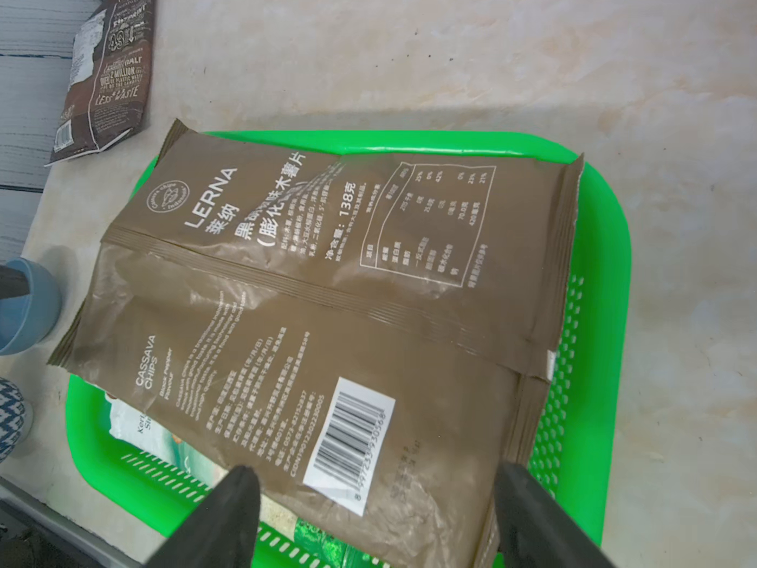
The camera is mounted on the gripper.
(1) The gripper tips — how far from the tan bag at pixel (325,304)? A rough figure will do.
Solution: Approx. 0.11 m
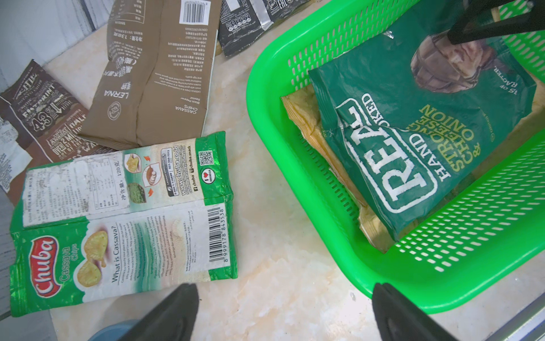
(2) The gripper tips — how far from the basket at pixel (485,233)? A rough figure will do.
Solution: Approx. 0.19 m
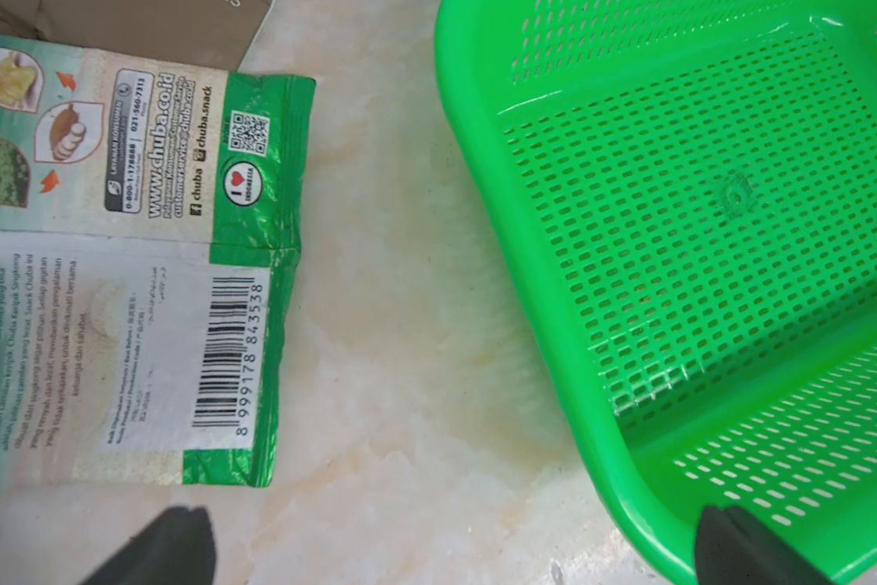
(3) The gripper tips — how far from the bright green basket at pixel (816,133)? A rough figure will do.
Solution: Approx. 0.36 m
